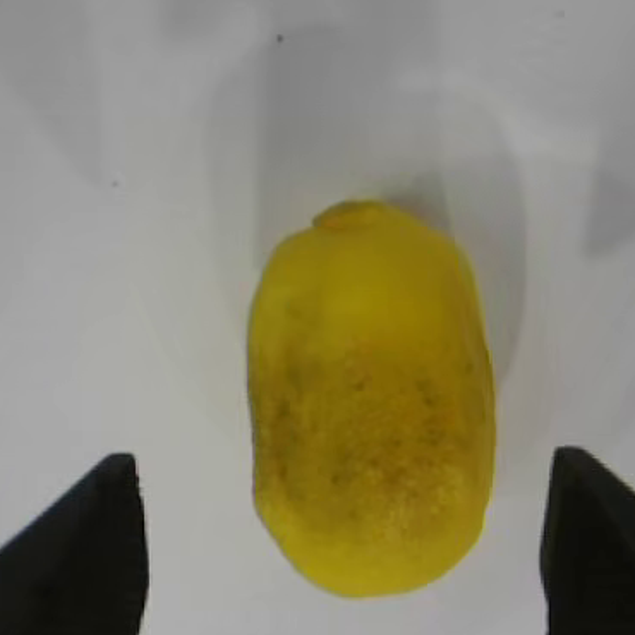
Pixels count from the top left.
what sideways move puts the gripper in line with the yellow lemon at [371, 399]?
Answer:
Right by 5 millimetres
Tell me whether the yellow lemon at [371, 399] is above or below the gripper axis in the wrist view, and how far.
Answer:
Up by 13 millimetres
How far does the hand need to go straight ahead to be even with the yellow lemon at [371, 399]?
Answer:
10 millimetres
